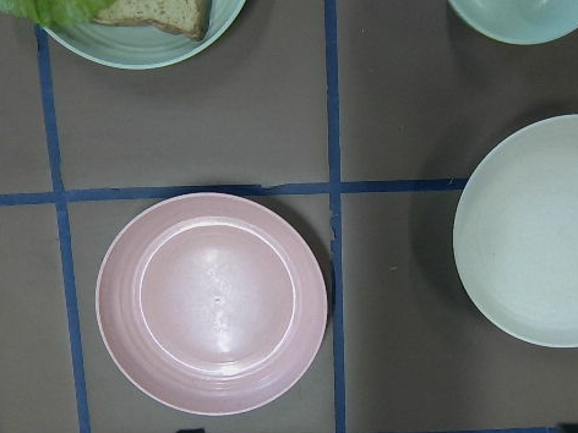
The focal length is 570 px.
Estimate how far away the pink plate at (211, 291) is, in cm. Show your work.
True size ≈ 20.5 cm
Edge pixels: (96, 303), (326, 303)
Size in pixels = 326 - 96 = 230 px
Distance from the camera = focal length × true size / size in pixels = 570 × 20.5 / 230 = 50.8 cm
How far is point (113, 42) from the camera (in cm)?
46.0
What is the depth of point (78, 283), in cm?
51.2
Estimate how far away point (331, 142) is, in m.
0.49
